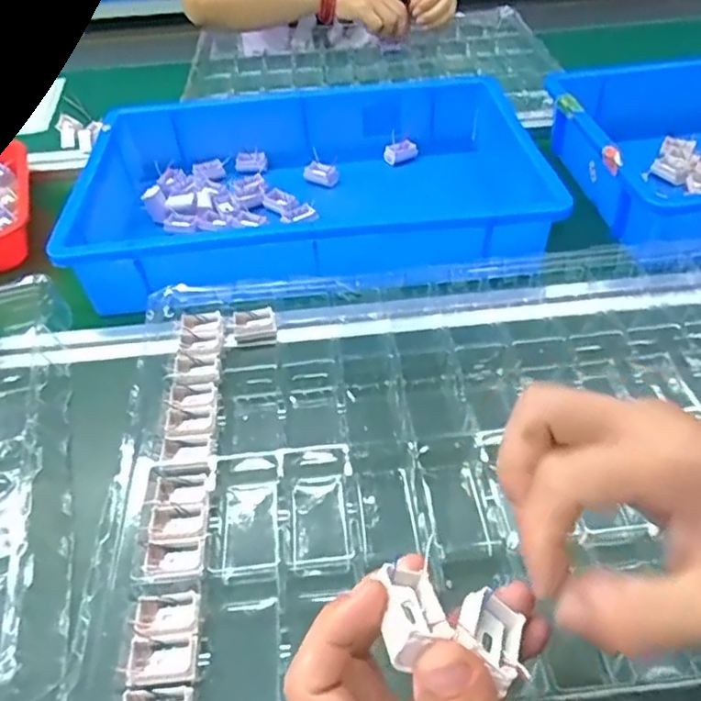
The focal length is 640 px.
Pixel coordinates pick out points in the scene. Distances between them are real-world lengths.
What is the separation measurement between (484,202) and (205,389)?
1.370ft

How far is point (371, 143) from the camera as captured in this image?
75.6 centimetres

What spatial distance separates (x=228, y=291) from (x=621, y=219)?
36.0 centimetres

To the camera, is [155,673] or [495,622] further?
[155,673]

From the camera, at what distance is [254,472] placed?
1.397 ft

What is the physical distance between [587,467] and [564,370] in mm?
283

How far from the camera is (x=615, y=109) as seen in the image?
0.761m

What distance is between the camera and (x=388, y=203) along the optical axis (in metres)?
0.725

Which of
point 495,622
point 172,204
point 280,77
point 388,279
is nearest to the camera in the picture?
point 495,622

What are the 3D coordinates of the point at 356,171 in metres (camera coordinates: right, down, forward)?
(0.007, -0.208, 0.742)

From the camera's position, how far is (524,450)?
233 millimetres

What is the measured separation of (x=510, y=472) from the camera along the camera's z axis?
235mm

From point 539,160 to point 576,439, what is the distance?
426mm

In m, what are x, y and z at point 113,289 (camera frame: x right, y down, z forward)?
(-0.206, -0.053, 0.556)

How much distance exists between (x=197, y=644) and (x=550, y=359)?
1.003 ft

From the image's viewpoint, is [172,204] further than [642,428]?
Yes

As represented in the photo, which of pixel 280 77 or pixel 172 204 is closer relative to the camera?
pixel 172 204

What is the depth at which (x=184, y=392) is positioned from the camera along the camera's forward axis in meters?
0.466

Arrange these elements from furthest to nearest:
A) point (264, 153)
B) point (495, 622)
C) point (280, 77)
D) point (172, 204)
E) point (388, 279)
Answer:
point (280, 77), point (264, 153), point (172, 204), point (388, 279), point (495, 622)

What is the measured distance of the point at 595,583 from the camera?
8.33 inches

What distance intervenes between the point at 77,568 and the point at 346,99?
566 millimetres

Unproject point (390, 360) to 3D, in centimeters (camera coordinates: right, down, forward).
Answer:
(2.9, 0.7, 46.8)

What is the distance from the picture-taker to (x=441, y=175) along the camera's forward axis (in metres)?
0.748
